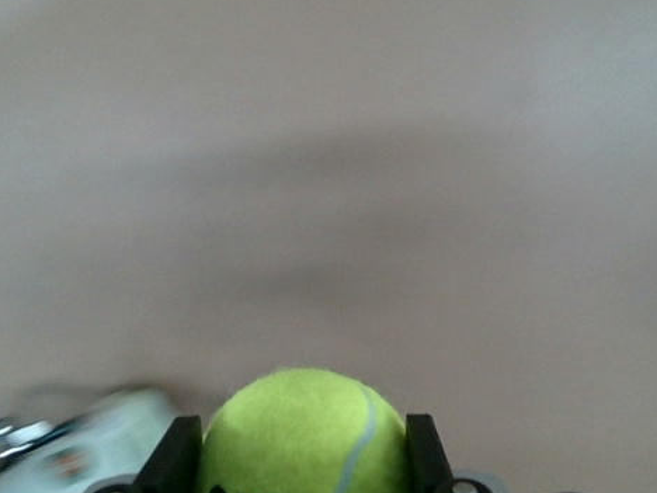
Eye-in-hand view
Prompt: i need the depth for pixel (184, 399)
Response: Approximately 479 mm.

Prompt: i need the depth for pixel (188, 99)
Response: Approximately 416 mm.

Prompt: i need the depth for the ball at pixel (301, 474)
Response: Approximately 136 mm.

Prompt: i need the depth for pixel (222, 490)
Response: Approximately 140 mm.

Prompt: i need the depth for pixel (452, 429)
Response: Approximately 425 mm.

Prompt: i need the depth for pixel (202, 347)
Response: Approximately 463 mm.

